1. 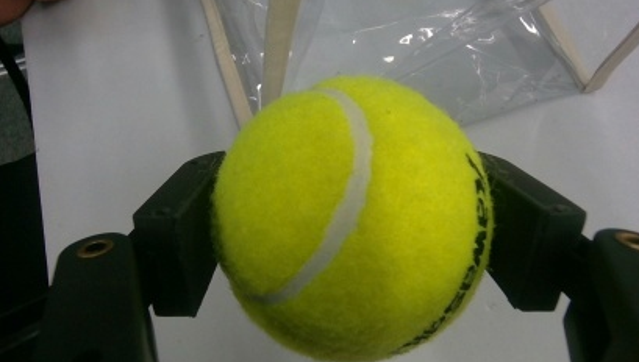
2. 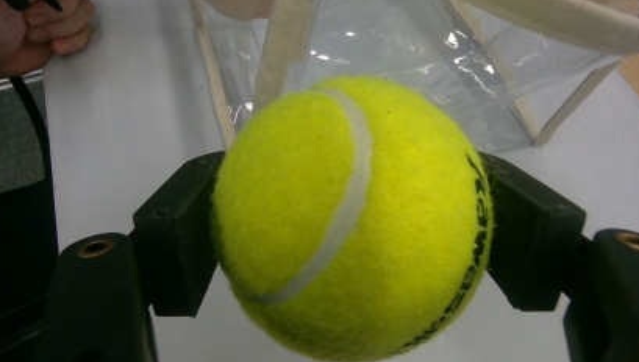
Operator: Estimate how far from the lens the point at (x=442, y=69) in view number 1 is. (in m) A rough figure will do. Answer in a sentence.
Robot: From the lens, the point at (x=442, y=69) in view number 1 is about 0.25 meters away.
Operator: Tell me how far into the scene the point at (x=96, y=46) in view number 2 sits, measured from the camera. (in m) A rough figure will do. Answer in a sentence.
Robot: The point at (x=96, y=46) in view number 2 sits 0.32 meters from the camera.
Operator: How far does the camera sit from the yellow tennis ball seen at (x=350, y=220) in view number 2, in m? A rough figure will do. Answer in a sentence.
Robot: The distance from the camera to the yellow tennis ball seen at (x=350, y=220) in view number 2 is 0.06 meters.
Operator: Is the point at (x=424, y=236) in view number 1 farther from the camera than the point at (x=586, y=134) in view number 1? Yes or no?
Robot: no
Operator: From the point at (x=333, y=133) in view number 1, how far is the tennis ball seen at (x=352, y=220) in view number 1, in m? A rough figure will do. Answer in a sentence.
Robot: Between the point at (x=333, y=133) in view number 1 and the tennis ball seen at (x=352, y=220) in view number 1, the distance is 0.02 meters.
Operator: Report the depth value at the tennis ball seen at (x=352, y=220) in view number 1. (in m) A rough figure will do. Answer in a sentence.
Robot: In camera coordinates, the tennis ball seen at (x=352, y=220) in view number 1 has a depth of 0.06 meters.
